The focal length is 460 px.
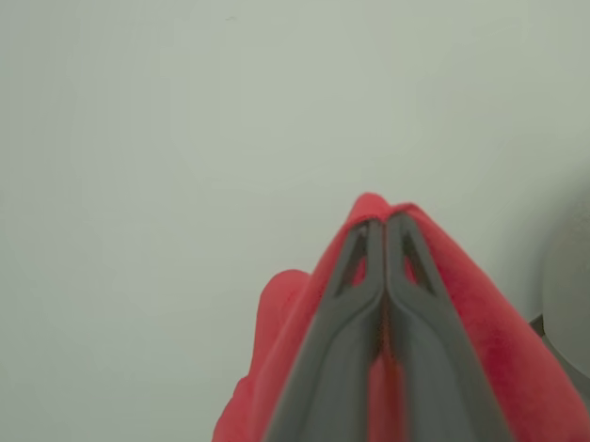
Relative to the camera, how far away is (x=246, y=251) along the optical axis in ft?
1.570

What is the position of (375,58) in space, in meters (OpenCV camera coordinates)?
(0.080, -0.163, 0.445)

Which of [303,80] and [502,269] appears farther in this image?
[502,269]

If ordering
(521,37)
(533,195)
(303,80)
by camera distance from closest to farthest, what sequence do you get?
(303,80), (521,37), (533,195)

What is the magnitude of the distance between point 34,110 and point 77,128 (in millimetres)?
30

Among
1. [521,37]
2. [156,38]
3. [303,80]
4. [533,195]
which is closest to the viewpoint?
[156,38]

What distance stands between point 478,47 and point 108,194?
0.403 m

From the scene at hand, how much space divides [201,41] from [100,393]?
0.329m

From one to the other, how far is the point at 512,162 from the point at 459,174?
9.2 centimetres

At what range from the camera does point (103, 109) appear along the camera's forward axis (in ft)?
1.254

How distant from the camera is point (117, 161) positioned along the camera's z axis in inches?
15.82

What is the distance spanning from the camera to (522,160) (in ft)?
1.915

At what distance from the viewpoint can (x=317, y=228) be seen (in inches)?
19.64

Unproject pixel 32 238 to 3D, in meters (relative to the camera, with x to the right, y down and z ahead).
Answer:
(-0.200, 0.011, 0.403)

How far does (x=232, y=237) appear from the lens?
0.467 meters

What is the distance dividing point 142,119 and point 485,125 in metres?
0.382

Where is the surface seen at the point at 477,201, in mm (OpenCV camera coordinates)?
(239, -23, 580)

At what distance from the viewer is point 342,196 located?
0.496 meters

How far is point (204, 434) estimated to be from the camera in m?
0.543

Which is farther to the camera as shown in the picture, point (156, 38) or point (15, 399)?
point (15, 399)

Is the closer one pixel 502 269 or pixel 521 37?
pixel 521 37

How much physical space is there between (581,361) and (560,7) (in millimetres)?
451

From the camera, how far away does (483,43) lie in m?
0.485
